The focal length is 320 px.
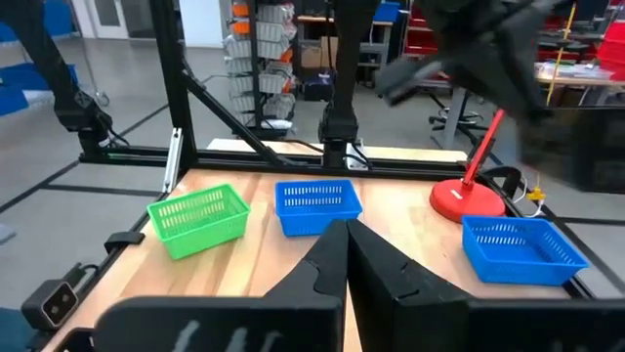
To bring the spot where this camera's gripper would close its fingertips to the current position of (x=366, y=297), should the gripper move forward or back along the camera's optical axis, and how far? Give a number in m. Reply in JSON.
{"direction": "back", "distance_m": 0.032}

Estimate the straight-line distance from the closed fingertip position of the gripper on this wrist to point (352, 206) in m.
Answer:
0.49

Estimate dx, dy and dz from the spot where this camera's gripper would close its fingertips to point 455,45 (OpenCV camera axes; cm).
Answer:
(9.9, -12.1, 13.5)

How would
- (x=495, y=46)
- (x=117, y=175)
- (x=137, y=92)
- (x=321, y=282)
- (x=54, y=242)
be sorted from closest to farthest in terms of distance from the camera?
(x=321, y=282), (x=495, y=46), (x=54, y=242), (x=117, y=175), (x=137, y=92)

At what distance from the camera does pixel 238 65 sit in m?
2.62

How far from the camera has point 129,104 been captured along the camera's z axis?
355.7 centimetres

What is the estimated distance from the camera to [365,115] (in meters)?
3.53

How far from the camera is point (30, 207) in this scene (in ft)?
6.55

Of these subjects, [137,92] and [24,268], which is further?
[137,92]

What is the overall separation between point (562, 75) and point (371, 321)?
2.82m

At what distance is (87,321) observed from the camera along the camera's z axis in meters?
0.42

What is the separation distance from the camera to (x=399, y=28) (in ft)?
12.71

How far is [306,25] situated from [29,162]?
305.6 centimetres

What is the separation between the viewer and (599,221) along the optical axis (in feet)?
6.54

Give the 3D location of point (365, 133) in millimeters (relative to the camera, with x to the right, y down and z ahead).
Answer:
(495, -432, 3085)

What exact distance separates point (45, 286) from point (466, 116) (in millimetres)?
3518

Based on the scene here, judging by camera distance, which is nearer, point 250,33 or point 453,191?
point 453,191

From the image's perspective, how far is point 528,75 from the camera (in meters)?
0.23

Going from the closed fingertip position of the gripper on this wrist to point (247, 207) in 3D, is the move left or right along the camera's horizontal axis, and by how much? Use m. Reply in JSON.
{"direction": "left", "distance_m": 0.128}

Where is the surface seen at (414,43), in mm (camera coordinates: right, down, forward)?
(1237, -1666, 3905)

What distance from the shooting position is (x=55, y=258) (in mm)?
1624

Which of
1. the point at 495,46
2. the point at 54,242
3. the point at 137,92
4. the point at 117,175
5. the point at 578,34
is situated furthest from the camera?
the point at 137,92

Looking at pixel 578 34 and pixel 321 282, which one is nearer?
pixel 321 282

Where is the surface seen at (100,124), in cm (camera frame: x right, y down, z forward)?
(-50.6, -12.5, 73.7)

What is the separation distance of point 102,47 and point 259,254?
20.986 ft

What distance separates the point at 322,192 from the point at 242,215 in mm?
178

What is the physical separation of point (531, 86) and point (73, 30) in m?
4.64
